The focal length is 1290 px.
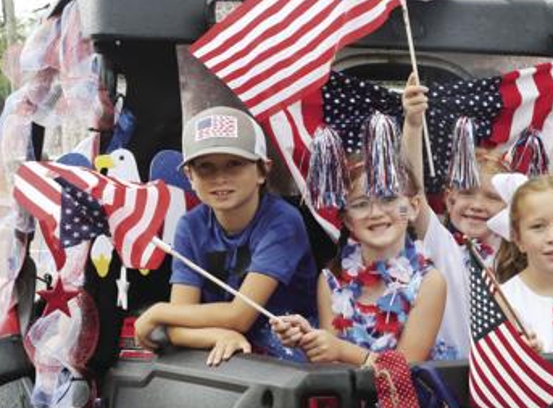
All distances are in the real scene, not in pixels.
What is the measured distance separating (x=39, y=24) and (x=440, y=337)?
1.67 meters

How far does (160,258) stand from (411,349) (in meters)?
0.69

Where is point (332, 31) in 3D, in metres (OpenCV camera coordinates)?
(0.16, -0.48, 3.63)

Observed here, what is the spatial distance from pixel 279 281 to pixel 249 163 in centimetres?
33

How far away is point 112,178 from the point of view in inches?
142

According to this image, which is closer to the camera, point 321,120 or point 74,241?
point 74,241

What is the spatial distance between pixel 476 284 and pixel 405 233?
0.37 meters

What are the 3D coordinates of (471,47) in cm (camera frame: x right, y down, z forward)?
(63, -50, 413)

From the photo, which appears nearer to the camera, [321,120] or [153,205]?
[153,205]

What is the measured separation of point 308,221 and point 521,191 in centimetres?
85

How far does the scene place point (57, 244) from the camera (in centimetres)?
350

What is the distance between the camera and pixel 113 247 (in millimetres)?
3588

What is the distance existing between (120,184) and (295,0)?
0.81 m

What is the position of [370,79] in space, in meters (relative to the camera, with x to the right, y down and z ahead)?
(0.31, -0.41, 4.25)

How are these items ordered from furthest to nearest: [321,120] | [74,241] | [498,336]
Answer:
[321,120] > [74,241] > [498,336]

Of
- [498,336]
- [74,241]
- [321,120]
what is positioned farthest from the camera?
[321,120]

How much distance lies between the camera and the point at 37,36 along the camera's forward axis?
4189 mm

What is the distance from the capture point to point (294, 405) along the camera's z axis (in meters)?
2.65

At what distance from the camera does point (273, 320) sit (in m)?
3.10

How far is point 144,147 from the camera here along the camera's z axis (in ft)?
12.8

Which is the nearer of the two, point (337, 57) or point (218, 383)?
point (218, 383)

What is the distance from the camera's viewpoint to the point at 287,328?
10.2ft

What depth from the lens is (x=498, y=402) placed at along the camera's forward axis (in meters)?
2.67
